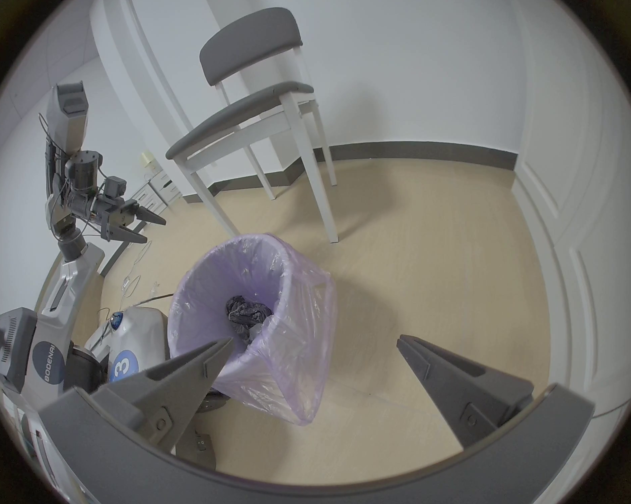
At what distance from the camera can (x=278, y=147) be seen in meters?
0.786

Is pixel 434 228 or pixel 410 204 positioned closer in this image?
pixel 434 228

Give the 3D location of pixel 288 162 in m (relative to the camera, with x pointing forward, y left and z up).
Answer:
(0.866, 0.143, 0.481)

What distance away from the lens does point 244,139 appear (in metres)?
0.319

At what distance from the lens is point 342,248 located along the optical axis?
51.7 cm

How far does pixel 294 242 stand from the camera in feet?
1.968

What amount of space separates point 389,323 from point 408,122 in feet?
2.792

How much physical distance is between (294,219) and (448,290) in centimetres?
57.2

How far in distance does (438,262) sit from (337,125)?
829 millimetres

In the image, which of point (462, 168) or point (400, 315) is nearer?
point (400, 315)

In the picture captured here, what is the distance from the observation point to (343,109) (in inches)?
28.06

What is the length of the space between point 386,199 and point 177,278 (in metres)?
0.999

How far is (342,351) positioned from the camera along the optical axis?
1.102ft

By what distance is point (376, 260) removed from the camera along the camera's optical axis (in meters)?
0.456

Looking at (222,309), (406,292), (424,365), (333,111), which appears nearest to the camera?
(424,365)

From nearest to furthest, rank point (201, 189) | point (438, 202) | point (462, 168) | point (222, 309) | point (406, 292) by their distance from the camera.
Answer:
1. point (222, 309)
2. point (406, 292)
3. point (201, 189)
4. point (438, 202)
5. point (462, 168)

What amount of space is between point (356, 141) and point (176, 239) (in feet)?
4.267

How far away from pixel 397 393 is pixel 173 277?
1.004m

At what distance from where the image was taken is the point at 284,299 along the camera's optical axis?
0.605 ft

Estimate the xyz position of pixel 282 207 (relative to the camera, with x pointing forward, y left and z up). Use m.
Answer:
(0.778, 0.152, 0.204)

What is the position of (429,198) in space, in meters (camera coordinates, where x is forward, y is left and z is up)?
(0.541, -0.409, 0.193)

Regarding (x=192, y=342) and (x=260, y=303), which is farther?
(x=260, y=303)

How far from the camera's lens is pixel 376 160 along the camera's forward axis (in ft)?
2.706
